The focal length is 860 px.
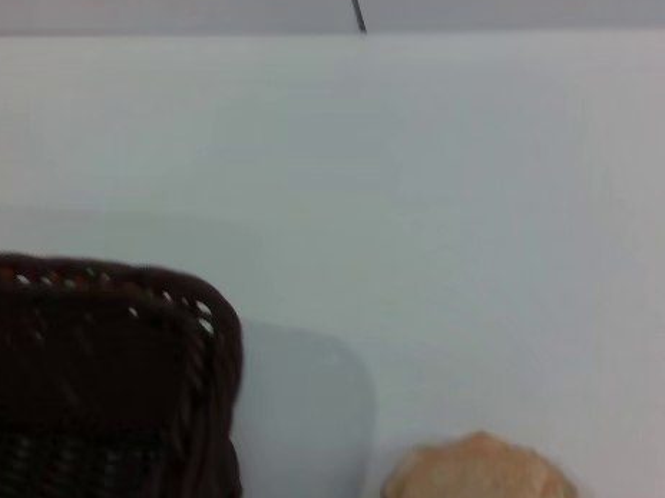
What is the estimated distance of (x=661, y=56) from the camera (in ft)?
1.413

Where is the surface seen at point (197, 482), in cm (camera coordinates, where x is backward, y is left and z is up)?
(-23.5, 3.7, -6.4)

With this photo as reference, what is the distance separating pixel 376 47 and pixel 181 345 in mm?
264

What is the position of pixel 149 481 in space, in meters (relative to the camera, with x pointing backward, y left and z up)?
(-0.235, 0.050, -0.064)

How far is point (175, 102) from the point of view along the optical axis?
0.505 meters

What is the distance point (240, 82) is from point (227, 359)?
0.278m

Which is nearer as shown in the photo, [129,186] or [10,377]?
[10,377]

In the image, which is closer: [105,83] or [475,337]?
[475,337]

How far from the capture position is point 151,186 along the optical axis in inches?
18.30

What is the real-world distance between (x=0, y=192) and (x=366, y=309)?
0.794ft

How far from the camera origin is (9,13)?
576mm

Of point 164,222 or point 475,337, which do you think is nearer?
point 475,337

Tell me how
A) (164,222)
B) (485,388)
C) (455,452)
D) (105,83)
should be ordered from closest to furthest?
(455,452) → (485,388) → (164,222) → (105,83)

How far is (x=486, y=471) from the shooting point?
0.278 m

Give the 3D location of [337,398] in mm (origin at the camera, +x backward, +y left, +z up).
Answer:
(-354, -2, -61)

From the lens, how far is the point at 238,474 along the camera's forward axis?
335mm

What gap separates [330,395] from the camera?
0.356m

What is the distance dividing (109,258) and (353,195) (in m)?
0.129

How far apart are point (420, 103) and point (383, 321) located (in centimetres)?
13.5

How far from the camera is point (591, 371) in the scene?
33.5cm

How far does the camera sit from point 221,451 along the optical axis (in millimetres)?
245

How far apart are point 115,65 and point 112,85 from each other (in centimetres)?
1.9

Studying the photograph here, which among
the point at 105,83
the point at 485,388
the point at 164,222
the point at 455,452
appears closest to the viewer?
the point at 455,452
